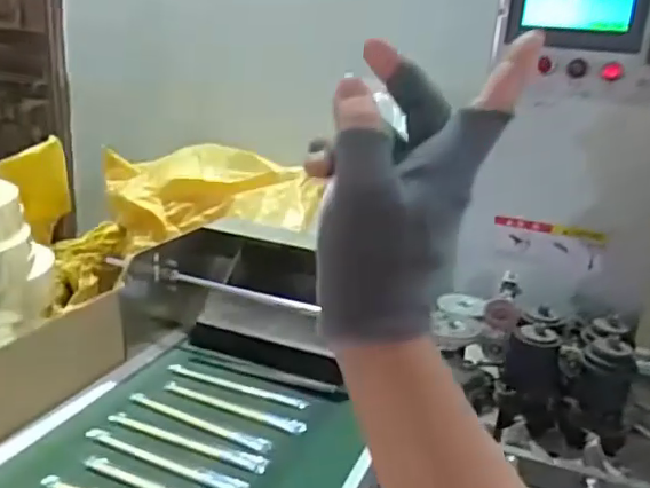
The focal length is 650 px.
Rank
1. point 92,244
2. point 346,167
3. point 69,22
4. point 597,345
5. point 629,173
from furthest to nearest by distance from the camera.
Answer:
1. point 69,22
2. point 92,244
3. point 629,173
4. point 597,345
5. point 346,167

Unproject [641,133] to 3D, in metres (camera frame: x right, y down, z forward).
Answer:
(0.477, -0.166, 0.988)

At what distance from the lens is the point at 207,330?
3.460 ft

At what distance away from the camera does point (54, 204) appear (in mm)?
2013

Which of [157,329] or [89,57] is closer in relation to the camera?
[157,329]

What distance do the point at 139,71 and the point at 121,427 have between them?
210.8cm

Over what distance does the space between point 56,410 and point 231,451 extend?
25.4 centimetres

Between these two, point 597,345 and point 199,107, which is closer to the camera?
point 597,345

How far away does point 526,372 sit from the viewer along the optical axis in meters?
0.89

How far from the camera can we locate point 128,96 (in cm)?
267.9

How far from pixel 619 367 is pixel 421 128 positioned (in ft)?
2.13

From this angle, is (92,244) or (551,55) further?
(92,244)

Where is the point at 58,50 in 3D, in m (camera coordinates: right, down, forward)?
(-1.042, -0.753, 2.595)

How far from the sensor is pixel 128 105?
8.836ft

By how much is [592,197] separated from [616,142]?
0.09m

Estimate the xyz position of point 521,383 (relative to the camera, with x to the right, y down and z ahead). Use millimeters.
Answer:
(273, 194, 902)

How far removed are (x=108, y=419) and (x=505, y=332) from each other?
565 mm

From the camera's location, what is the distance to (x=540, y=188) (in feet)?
3.53

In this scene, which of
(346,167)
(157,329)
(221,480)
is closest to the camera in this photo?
(346,167)

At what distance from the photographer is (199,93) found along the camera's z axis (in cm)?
264.0

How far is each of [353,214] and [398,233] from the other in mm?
21

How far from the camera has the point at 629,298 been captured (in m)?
1.09

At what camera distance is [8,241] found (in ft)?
5.13
